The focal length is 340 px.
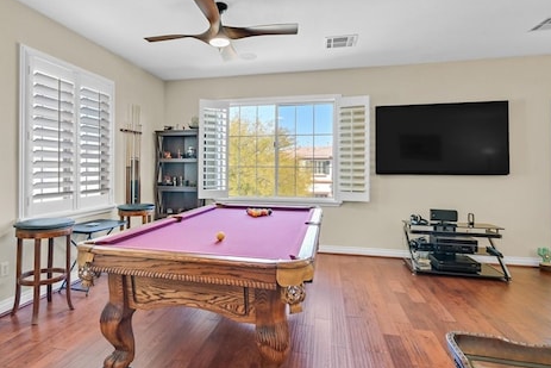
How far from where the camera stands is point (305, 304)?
3.21 metres

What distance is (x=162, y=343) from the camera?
2357 mm

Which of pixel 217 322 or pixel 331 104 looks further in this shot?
pixel 331 104

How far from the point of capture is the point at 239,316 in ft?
5.91

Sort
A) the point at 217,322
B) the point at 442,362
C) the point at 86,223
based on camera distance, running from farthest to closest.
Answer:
the point at 86,223, the point at 217,322, the point at 442,362

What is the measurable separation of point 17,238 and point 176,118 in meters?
3.25

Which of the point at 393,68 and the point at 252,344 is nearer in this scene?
the point at 252,344

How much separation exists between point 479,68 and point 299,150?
8.52 feet

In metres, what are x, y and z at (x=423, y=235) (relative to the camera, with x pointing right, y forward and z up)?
(1.94, 4.81, -0.67)

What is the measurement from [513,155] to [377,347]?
362 centimetres

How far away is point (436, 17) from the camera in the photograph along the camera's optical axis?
11.1 feet

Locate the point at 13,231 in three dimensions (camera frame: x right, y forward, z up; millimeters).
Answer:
(-2311, 2736, -421)

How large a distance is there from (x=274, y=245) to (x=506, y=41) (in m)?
3.85

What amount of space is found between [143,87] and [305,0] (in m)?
2.88

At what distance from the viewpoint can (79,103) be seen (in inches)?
133

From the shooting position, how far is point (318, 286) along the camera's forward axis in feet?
12.2

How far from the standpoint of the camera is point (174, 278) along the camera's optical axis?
68.8 inches

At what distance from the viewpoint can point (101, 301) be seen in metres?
3.01

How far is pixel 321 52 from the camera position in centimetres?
429

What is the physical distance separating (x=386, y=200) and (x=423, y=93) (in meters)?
1.57

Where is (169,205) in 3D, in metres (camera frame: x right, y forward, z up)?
(-1.74, 5.32, -0.34)

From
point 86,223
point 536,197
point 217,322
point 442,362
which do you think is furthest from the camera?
point 536,197

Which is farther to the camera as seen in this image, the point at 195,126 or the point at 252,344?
the point at 195,126
